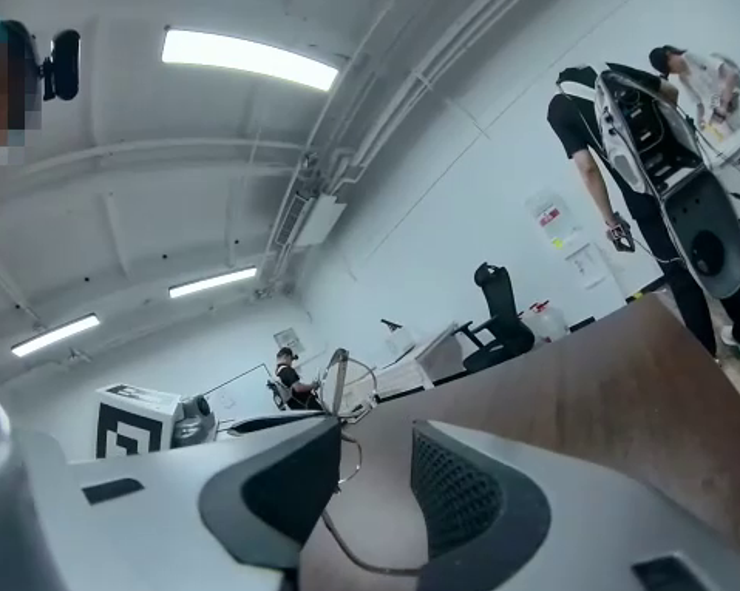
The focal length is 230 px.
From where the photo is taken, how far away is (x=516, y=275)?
201.4cm

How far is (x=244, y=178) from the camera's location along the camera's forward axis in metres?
2.374

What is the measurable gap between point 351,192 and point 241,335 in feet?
10.228

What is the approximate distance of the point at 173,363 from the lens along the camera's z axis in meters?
3.100

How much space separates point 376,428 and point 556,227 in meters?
2.002

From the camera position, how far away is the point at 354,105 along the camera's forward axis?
2.079 m

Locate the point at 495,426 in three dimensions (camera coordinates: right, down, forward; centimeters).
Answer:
(26.3, 27.3, 41.2)

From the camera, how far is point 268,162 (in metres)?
2.456

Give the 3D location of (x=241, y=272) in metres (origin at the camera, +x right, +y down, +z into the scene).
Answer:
(-1.794, -0.341, 3.067)

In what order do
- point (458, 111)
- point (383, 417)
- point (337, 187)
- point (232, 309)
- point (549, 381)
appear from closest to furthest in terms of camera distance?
point (549, 381) → point (383, 417) → point (458, 111) → point (337, 187) → point (232, 309)

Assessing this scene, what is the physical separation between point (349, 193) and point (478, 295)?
2220 millimetres

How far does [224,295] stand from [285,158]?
104.35 inches

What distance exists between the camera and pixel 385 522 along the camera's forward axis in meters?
0.326

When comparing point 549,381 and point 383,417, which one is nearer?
point 549,381

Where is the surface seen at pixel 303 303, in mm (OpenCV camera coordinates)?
(-1424, 157, 4924)

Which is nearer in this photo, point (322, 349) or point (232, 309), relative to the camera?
point (232, 309)

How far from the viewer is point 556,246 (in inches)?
63.83

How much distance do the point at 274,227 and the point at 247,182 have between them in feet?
2.118

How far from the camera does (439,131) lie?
2169mm

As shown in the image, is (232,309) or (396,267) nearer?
(396,267)

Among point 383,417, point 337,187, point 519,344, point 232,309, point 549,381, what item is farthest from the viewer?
point 232,309

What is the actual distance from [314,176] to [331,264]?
4.950 ft

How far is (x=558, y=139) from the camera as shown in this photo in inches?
57.33
